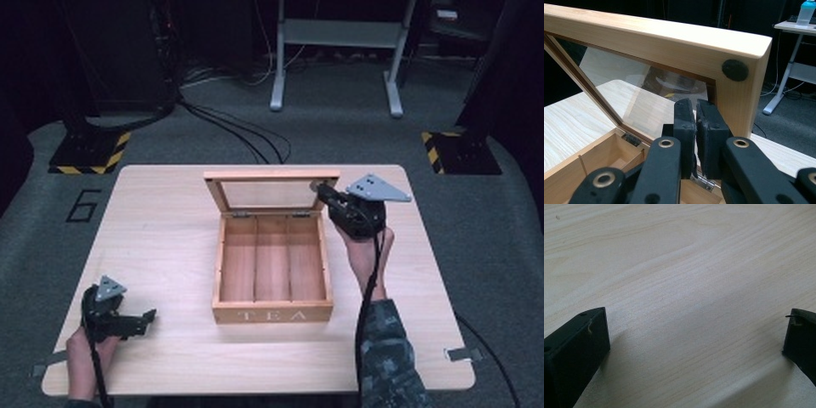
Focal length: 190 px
- Does the surface at (778, 56) appear closer to the camera than the bottle near (806, 12) in this picture?
- no
- Does the surface at (781, 32) appear closer to the camera than the surface at (559, 135) in this picture?
- no
- Does the surface at (606, 26) appear closer to the camera than the surface at (794, 69) in this picture?
- yes
- What depth would a depth sensor at the camera report for the surface at (669, 16), in metres?
- Maybe 1.75 m.
- How far is the surface at (775, 96) from where the picture was taken, in metres?
- Roughly 1.85 m from the viewpoint.
- Any idea how far the surface at (781, 32) is from the bottle near (806, 12), in metres?
- Straight line: 0.51 m.
